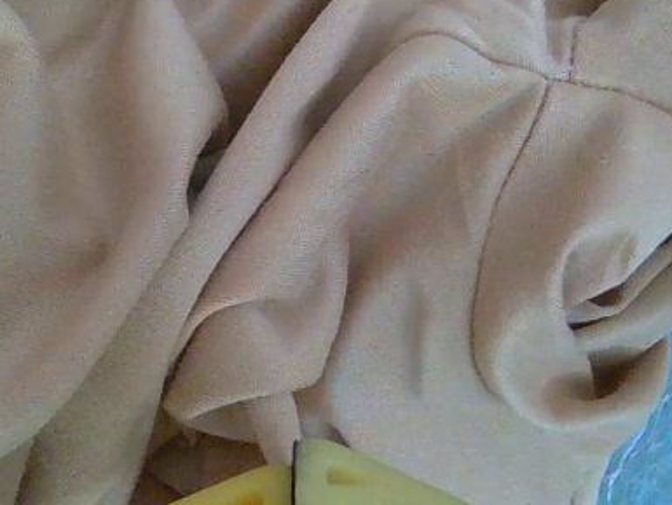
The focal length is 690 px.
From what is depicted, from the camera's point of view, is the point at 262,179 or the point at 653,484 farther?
the point at 653,484

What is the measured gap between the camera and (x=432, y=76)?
0.114 m

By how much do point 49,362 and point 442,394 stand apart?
6.6 cm

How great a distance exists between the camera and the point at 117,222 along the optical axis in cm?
10.1

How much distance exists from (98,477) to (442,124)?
0.079 metres

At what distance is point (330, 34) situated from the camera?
0.375ft

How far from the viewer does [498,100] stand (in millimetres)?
118

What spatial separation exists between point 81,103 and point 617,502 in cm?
25.9

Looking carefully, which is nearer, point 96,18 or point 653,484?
point 96,18

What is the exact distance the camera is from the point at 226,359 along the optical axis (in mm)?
103

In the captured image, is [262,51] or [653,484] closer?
[262,51]

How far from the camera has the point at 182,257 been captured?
0.104 metres

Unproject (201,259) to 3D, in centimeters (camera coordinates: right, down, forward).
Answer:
(-2.1, 0.1, 10.5)

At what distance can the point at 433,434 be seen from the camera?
12.5 cm

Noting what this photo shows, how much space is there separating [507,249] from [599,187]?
18 millimetres

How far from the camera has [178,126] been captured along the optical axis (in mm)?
103

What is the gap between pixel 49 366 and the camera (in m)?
0.091

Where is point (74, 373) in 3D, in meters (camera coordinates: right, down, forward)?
(-0.036, 0.016, 0.091)

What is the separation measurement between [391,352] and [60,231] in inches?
2.22

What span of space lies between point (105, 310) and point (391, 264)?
0.155ft

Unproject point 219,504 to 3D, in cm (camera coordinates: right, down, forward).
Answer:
(-1.3, 2.7, 7.5)
